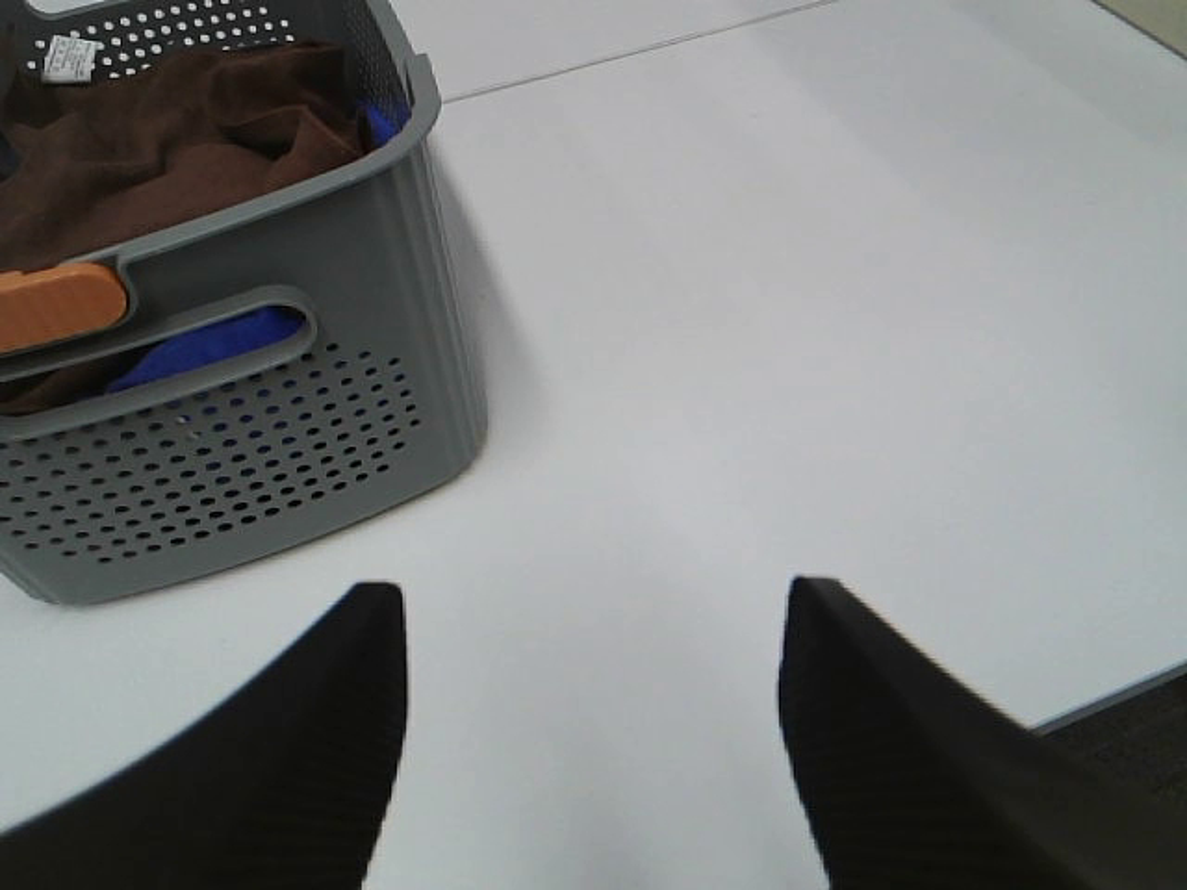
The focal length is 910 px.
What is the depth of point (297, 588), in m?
0.43
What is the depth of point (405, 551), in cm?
43.8
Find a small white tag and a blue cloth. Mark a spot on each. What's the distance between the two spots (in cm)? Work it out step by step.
Small white tag: pixel (69, 56), depth ≈ 55.5 cm
Blue cloth: pixel (214, 343), depth ≈ 34.1 cm
Difference across the image ≈ 25.5 cm
Depth difference = 55.5 − 34.1 = 21.4 cm
Total distance = √(difference across the image² + depth difference²) = √(25.5² + 21.4²) = 33.3 cm
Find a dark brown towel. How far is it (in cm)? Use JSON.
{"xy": [175, 160], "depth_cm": 48.8}
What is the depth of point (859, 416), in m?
0.47
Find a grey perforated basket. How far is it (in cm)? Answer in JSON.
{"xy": [277, 462], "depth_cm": 38.8}
